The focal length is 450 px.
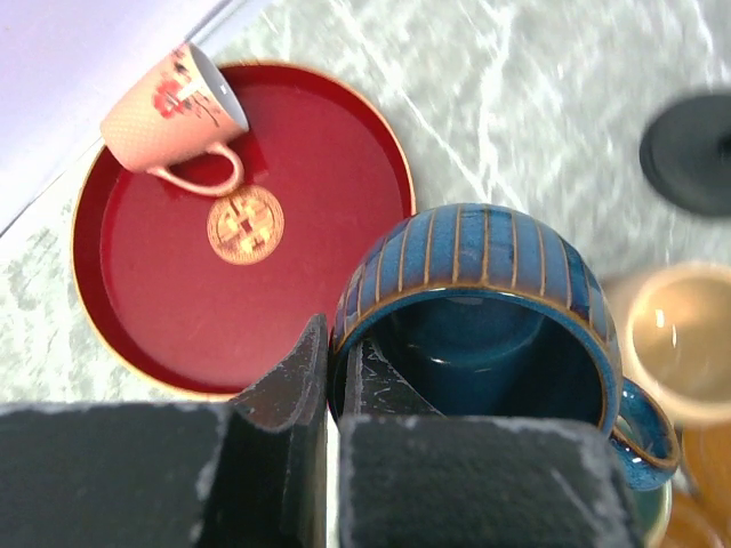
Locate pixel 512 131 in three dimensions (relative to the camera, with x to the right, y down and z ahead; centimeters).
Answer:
(13.2, -12.9, 39.5)

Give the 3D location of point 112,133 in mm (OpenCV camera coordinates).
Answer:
(-203, -116, 357)

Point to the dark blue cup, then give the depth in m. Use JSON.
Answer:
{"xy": [480, 284], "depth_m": 0.102}

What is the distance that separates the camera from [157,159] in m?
0.376

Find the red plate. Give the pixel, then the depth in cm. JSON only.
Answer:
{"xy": [147, 309], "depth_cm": 39.2}

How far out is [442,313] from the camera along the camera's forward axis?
6.15 inches

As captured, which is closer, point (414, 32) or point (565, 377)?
point (565, 377)

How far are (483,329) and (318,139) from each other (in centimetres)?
30.2

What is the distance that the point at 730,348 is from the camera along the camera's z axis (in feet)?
0.938

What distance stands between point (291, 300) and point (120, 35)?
0.296m

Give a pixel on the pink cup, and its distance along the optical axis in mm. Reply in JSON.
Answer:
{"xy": [170, 109], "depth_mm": 349}

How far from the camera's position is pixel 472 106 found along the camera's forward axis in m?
0.404

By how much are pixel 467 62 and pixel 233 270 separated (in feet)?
0.944

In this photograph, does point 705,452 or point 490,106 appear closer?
point 705,452

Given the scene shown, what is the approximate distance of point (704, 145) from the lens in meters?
0.355

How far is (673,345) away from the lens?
0.336 metres

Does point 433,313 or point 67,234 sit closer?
point 433,313

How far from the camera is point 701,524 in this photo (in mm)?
309

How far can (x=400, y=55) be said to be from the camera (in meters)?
0.423

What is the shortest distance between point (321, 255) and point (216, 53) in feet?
0.802
